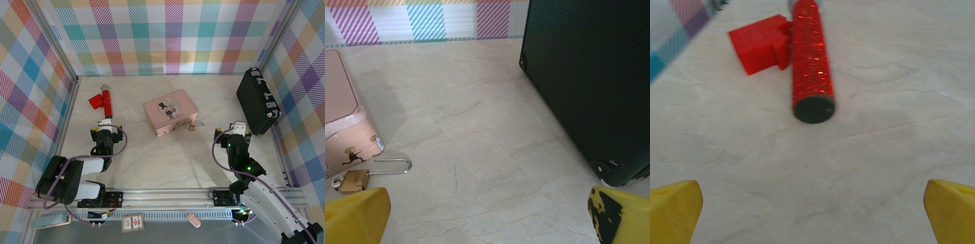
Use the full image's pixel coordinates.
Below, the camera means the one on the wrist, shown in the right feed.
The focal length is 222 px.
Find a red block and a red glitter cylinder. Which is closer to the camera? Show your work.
Red block: pixel (758, 43), depth ≈ 25.7 cm
Red glitter cylinder: pixel (812, 57), depth ≈ 22.1 cm
Compare the depths: 22.1 < 25.7
Closer: red glitter cylinder
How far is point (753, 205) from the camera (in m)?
0.166
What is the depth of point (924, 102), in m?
0.212
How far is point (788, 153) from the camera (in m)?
0.192
